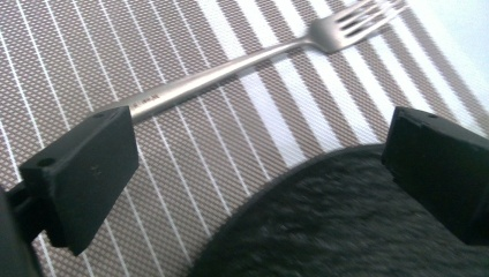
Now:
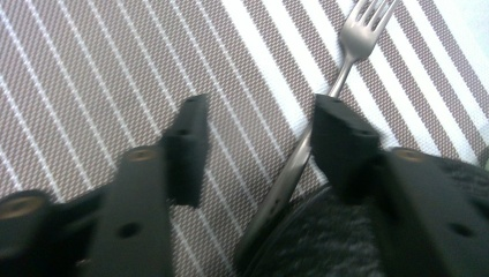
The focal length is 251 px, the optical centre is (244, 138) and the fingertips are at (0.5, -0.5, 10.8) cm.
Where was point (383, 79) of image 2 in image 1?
[357, 71]
